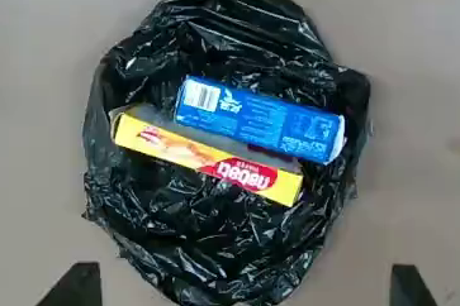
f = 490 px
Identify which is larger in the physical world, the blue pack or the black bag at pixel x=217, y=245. The black bag.
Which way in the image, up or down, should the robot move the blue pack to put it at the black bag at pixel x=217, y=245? Down.
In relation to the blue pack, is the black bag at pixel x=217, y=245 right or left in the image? Left.
